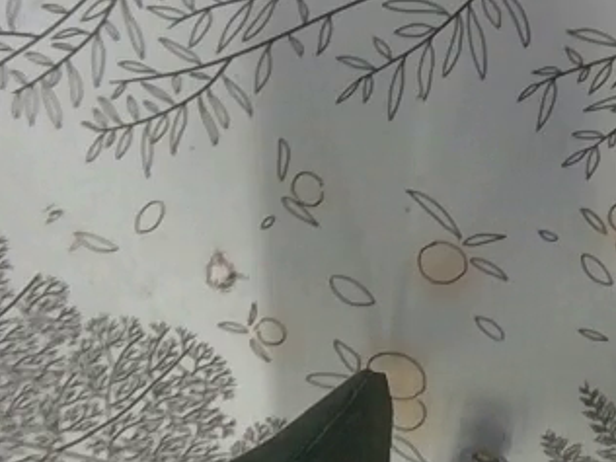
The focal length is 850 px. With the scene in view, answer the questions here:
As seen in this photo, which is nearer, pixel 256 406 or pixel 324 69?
pixel 324 69

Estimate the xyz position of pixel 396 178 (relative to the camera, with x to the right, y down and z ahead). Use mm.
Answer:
(15, -9, 146)

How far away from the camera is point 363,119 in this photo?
14.5cm

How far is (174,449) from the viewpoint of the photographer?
176mm

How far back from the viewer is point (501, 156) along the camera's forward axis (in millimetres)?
139

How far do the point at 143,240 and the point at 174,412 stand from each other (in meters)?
0.035

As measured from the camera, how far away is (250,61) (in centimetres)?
14.9

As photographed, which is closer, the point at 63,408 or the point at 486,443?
the point at 486,443

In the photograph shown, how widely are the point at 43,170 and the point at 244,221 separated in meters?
0.038

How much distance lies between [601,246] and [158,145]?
0.259ft

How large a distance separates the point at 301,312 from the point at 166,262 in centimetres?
2.6

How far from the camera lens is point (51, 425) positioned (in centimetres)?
18.3

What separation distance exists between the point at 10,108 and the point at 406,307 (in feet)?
0.255

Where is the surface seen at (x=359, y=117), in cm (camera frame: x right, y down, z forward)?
(0.9, -1.9, 14.5)

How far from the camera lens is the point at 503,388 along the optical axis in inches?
5.88

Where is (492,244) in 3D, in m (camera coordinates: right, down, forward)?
(0.032, 0.002, 0.143)

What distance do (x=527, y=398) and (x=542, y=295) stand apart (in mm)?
20

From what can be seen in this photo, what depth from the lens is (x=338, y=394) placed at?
0.433ft

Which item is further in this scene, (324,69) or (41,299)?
(41,299)

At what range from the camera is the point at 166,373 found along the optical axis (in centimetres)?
17.1

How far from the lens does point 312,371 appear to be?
16.1 centimetres
